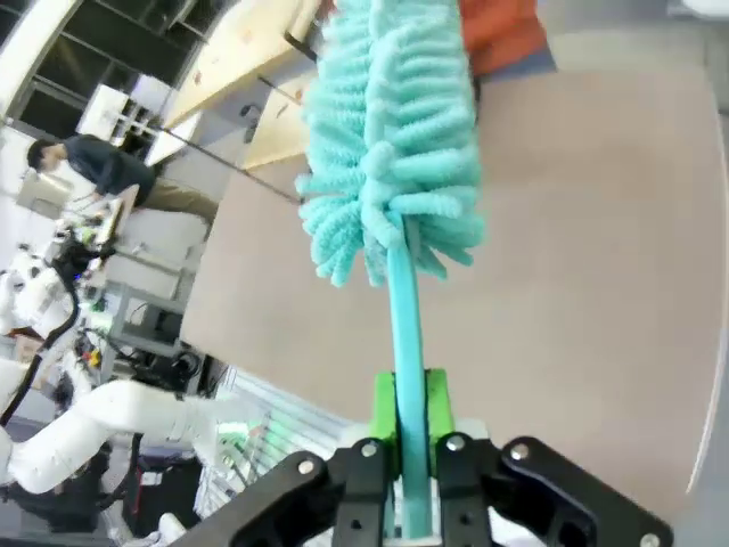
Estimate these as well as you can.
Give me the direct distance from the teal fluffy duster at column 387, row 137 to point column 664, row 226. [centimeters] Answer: 42.9 cm
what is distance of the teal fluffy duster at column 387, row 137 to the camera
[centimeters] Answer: 14.5 cm
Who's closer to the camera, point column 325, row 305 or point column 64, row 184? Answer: Point column 325, row 305
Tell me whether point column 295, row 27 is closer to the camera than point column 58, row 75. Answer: Yes
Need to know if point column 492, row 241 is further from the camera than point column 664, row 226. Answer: Yes
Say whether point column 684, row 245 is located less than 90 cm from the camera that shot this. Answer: Yes
